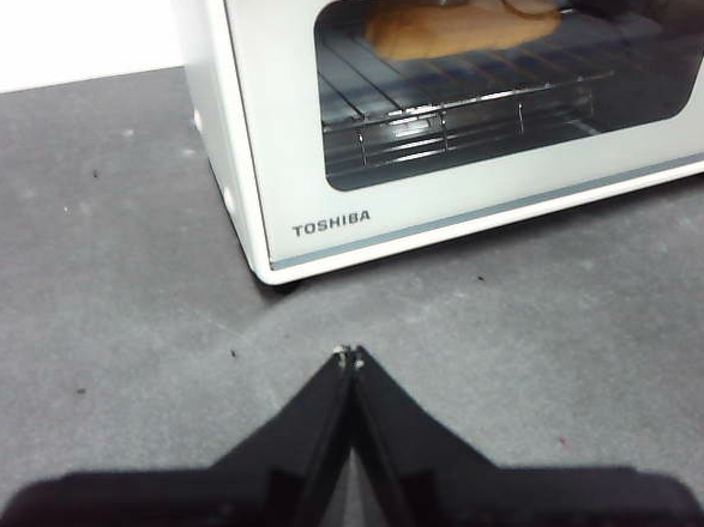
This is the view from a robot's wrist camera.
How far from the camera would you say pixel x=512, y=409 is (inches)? ~9.4 in
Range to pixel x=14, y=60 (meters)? ~0.605 m
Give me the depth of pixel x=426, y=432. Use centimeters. ~8.9 cm
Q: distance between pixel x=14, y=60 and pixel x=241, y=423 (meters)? ~0.573 m
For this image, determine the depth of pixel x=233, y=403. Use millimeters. ~249 mm
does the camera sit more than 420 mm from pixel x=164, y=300 no
